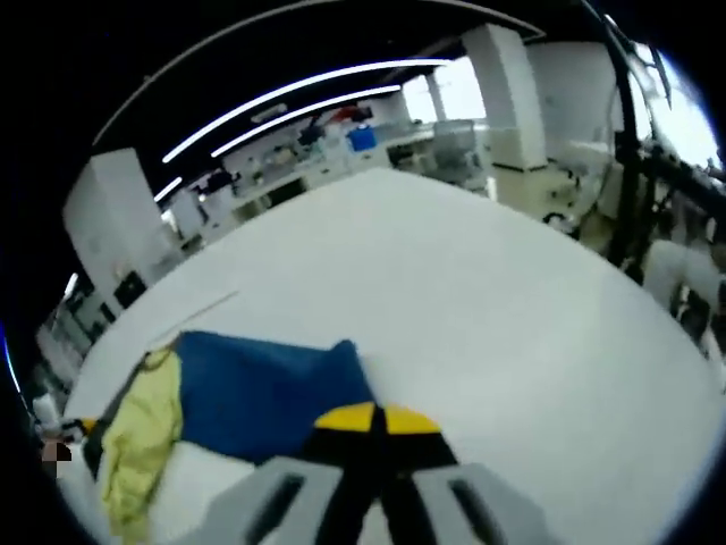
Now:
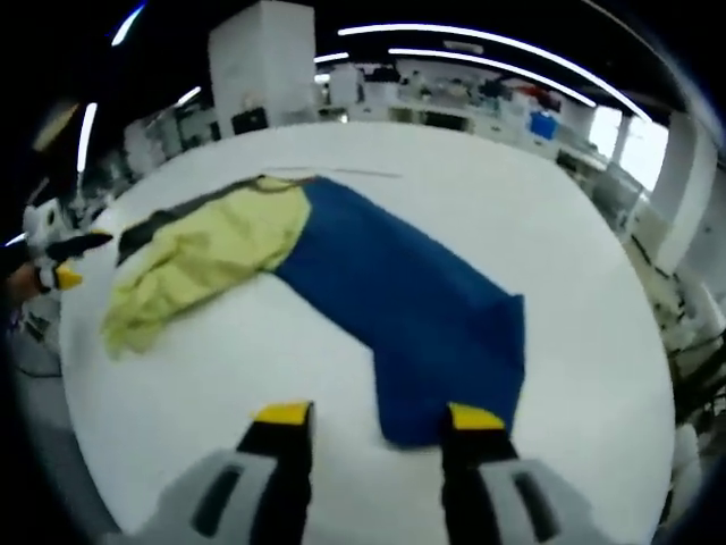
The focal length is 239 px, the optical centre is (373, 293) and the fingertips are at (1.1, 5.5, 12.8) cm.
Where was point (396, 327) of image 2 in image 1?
[270, 436]
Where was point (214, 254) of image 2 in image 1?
[141, 444]
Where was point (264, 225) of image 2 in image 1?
[158, 402]
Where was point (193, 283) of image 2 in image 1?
[139, 473]
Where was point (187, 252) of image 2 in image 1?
[126, 450]
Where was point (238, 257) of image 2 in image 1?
[154, 438]
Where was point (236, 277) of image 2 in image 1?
[162, 454]
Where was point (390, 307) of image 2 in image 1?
[260, 422]
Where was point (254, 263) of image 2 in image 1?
[165, 439]
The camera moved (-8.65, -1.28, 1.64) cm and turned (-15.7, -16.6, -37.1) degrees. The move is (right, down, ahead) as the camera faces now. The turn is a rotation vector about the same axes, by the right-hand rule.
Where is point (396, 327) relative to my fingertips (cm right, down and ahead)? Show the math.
Match in image 1: (270, 436)
Lens distortion: too large to triangulate
Estimated depth ~ 16.2 cm
Right of the camera = (x - centre x) * depth / focal length = (396 - 373) * 16.2 / 239 = 1.6 cm
Down from the camera = (y - centre y) * depth / focal length = (327 - 293) * 16.2 / 239 = 2.3 cm
Offset = (right, down, depth) - fingertips = (1.6, 2.3, 16.2) - (1.1, 5.5, 12.8) = (0.5, -3.2, 3.4) cm
Would the fingertips close on that exact spot? no
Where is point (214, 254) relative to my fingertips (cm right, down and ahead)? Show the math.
Match in image 1: (141, 444)
Lens distortion: too large to triangulate
Estimated depth ~ 18.9 cm
Right of the camera ~ -15.1 cm
Down from the camera ~ -3.7 cm
Offset = (right, down, depth) - fingertips = (-15.1, -3.7, 18.9) - (1.1, 5.5, 12.8) = (-16.2, -9.2, 6.1) cm
Would the fingertips close on that exact spot? no
